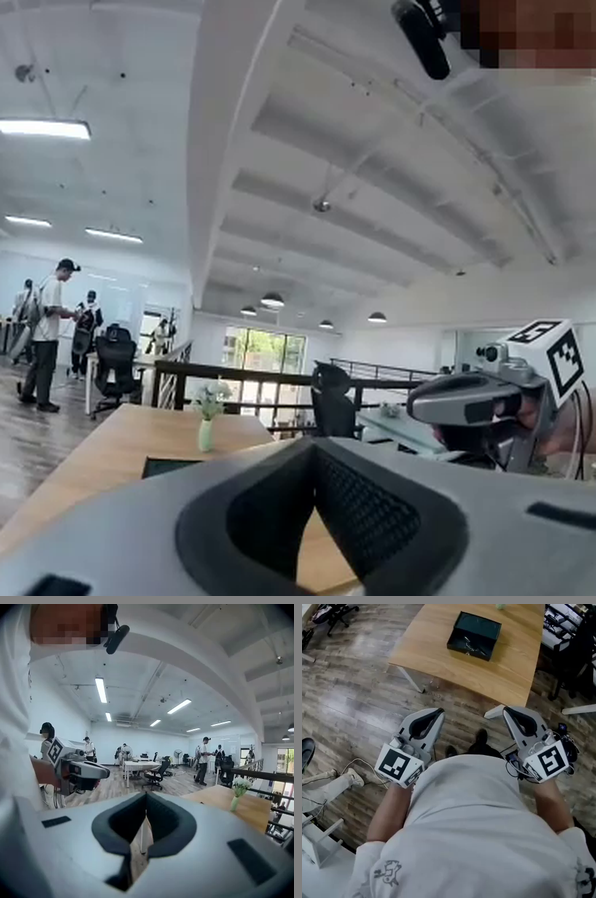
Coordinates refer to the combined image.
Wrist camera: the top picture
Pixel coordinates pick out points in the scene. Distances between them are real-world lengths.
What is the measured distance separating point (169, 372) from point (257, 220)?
13.881 feet

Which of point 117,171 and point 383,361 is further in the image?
point 383,361

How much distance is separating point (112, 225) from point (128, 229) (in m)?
0.401

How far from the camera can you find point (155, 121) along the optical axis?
2548 millimetres

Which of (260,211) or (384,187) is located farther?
(260,211)

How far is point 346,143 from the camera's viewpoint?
2.777 meters

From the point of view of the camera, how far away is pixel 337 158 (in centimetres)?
286.9

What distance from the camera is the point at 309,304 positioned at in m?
7.577

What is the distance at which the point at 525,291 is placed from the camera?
13.501ft

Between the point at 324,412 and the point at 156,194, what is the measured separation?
4991 mm

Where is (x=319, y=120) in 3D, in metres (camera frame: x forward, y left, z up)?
(2.492, -0.232, 2.078)

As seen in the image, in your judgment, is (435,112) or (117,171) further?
(117,171)

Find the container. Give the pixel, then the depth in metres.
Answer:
(167, 464), 0.545 metres

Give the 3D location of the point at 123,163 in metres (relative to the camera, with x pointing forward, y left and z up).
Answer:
(3.302, 2.892, 2.299)

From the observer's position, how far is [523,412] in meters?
0.157

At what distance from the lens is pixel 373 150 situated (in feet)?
8.320

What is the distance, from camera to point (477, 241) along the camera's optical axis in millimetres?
4092

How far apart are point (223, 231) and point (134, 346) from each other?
336.3 centimetres
